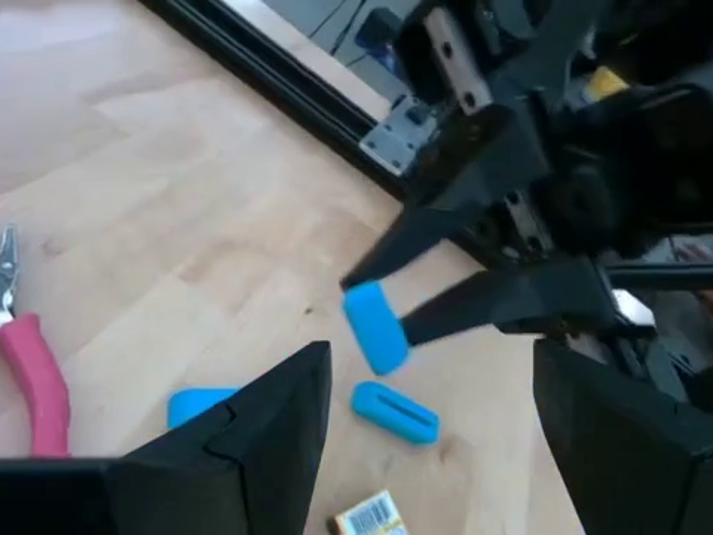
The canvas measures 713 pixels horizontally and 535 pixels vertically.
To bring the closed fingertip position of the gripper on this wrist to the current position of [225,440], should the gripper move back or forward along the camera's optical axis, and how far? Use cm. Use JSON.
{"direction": "back", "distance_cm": 4.5}

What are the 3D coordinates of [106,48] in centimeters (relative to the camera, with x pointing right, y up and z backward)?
(-20.1, 17.6, -39.8)

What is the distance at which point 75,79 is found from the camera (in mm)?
358

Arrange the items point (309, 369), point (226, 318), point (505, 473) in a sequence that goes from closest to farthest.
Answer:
point (309, 369)
point (226, 318)
point (505, 473)

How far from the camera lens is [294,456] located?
0.259 ft

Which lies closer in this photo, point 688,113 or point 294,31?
point 688,113

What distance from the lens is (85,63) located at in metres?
0.375

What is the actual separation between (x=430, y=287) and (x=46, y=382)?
284 millimetres

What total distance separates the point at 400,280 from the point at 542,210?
0.222 m

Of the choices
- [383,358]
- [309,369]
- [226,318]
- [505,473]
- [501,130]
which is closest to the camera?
[309,369]

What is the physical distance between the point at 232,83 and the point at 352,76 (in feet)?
0.615

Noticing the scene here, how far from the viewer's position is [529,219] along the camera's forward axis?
184mm

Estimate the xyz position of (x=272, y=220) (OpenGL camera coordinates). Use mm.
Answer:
(-63, 35, -369)

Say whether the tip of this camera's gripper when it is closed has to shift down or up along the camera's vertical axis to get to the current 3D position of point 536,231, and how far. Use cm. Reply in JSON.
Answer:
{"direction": "up", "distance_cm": 3.4}

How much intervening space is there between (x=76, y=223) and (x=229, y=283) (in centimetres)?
9.2

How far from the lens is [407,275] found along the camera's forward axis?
1.342ft

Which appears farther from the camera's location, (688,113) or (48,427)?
(48,427)

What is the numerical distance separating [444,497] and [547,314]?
0.563 ft

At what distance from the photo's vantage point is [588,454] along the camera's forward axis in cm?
7.9

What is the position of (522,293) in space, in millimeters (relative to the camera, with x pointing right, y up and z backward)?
(57, -9, -163)

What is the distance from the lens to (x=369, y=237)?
416 millimetres

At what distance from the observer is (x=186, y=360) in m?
0.267

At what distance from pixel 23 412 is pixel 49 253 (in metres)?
0.090

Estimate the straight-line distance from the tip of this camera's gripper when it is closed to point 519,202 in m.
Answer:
0.099

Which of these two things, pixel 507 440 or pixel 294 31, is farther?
pixel 294 31

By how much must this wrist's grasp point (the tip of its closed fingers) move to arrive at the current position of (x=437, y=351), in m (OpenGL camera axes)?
(0.046, -0.045, -0.260)

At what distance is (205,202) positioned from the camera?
347mm
